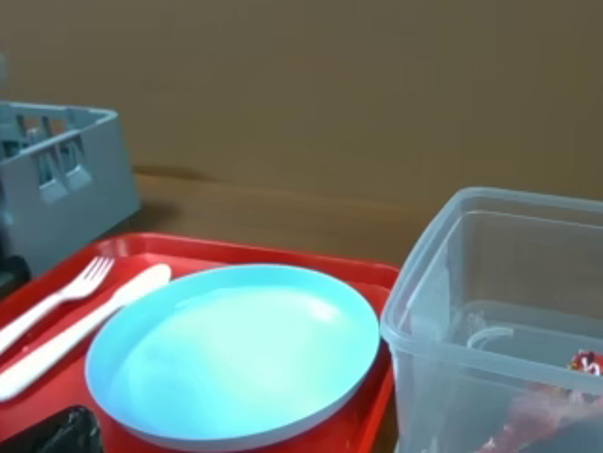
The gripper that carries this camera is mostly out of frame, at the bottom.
From the end effector fingertips to the blue plate at pixel (231, 360) it is 324 mm.
